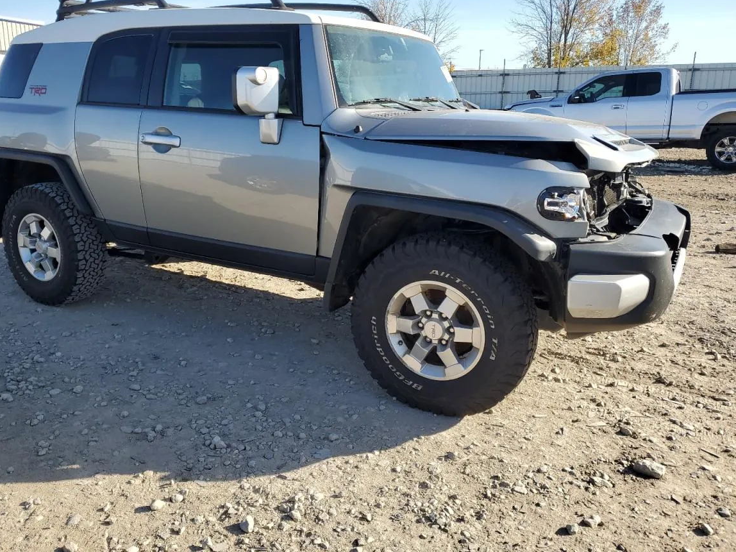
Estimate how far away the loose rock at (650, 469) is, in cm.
279.5
